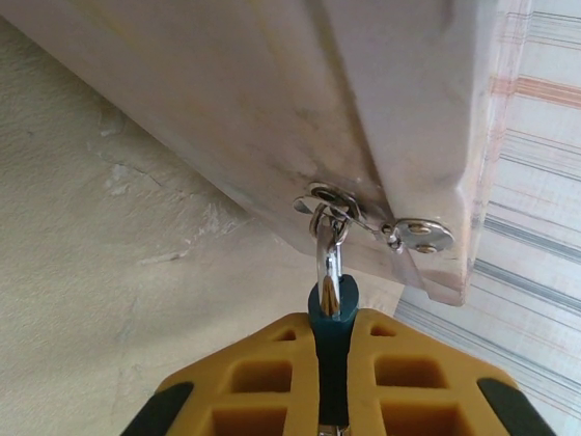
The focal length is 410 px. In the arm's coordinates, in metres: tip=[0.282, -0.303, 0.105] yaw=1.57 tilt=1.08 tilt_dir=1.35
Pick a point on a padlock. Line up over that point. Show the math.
Padlock: pixel (332, 314)
Going straight down, the gripper lands at: (91, 210)
Gap right in the picture ≈ -0.004 m
Gap up in the picture ≈ 0.013 m (as if seen from straight overhead; perspective puts the point's pixel below the landing spot)
Picture right, in the arm's axes = (cos(yaw), sin(yaw)) = (cos(1.57), sin(1.57)) = (0.001, 1.000)
Picture up, in the arm's axes = (-sin(yaw), cos(yaw)) = (-1.000, 0.001)
Move = gap right × picture right + gap up × picture up = -0.004 × (0.001, 1.000) + 0.013 × (-1.000, 0.001) = (-0.013, -0.004) m
Goal = tip + move = (0.282, -0.303) + (-0.013, -0.004) = (0.269, -0.307) m
Distance to move = √((-0.013)² + (-0.004)²) = 0.014 m
Lined up before the move (within 0.02 m)? 0.014 < 0.02, so yes
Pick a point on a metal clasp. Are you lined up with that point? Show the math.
Metal clasp: pixel (342, 211)
Going straight down, the gripper lands at: (91, 210)
Gap right in the picture ≈ 0.010 m
Gap up in the picture ≈ 0.029 m
Picture right, in the arm's axes = (cos(yaw), sin(yaw)) = (cos(1.57), sin(1.57)) = (0.001, 1.000)
Picture up, in the arm's axes = (-sin(yaw), cos(yaw)) = (-1.000, 0.001)
Move = gap right × picture right + gap up × picture up = 0.010 × (0.001, 1.000) + 0.029 × (-1.000, 0.001) = (-0.029, 0.010) m
Goal = tip + move = (0.282, -0.303) + (-0.029, 0.010) = (0.253, -0.293) m
Distance to move = √((-0.029)² + 0.010²) = 0.031 m
Lined up (within 0.02 m)? 0.031 ≥ 0.02, so no
